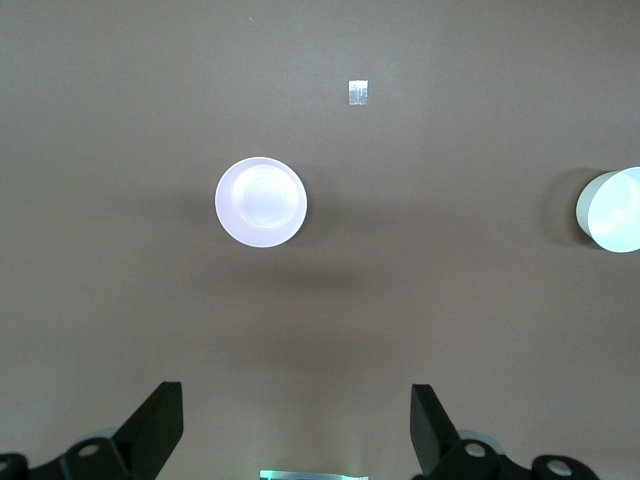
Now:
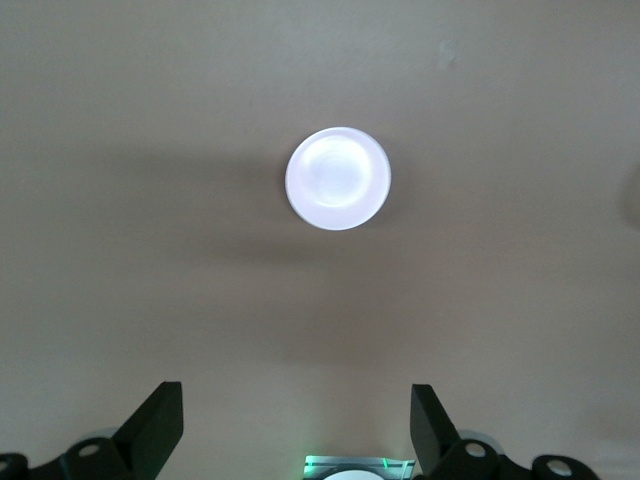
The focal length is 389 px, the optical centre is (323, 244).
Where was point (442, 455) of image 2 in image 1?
on the gripper
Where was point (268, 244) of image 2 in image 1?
[211, 263]
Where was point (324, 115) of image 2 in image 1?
[252, 147]
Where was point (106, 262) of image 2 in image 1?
[69, 280]
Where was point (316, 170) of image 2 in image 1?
[248, 195]
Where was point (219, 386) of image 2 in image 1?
hidden
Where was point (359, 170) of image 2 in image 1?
[286, 194]
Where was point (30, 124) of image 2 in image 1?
[4, 162]
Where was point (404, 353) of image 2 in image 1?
[347, 366]
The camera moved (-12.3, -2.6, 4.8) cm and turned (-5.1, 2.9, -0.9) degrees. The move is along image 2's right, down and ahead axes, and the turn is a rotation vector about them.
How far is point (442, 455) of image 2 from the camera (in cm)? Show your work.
In image 1: it moves with the camera, so can't triangulate
Depth by eye ≈ 11.2 cm
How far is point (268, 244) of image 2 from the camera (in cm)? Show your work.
In image 1: (211, 263)
Lens distortion: small
With the camera's turn undone = (211, 263) rotated by (5.1, -2.9, 0.9) degrees = (189, 226)
Disparity in x = 189 - 268 = -79 px
Pixels from centre = 189 - 323 = -134 px
Depth = (focal length · move right - pixels from centre · move ahead) / disparity = (389 · (-12.3) - (-134) · 4.8) / (-79) = (-4784.7 - (-643.2)) / (-79) = -4141.5 / (-79) = 52.4 cm
